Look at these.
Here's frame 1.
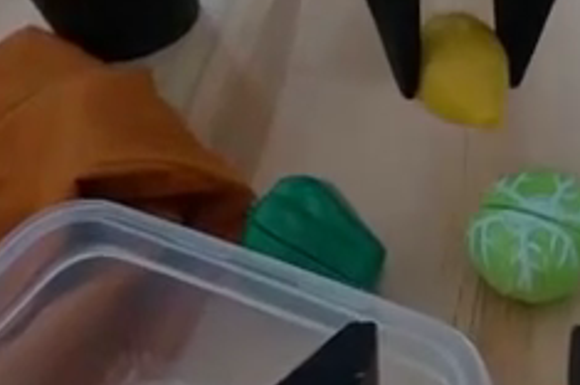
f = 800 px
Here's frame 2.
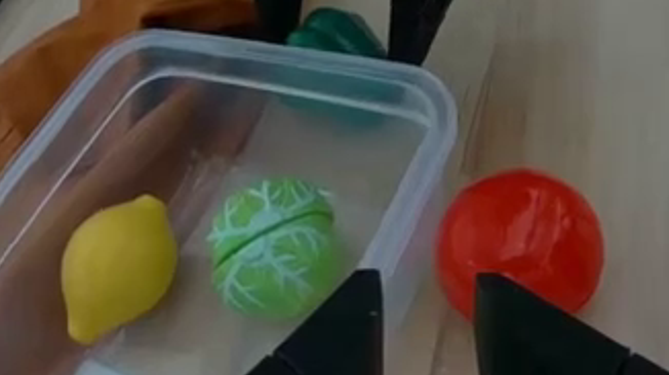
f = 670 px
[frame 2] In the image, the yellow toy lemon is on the left.
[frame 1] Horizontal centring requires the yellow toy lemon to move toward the left.
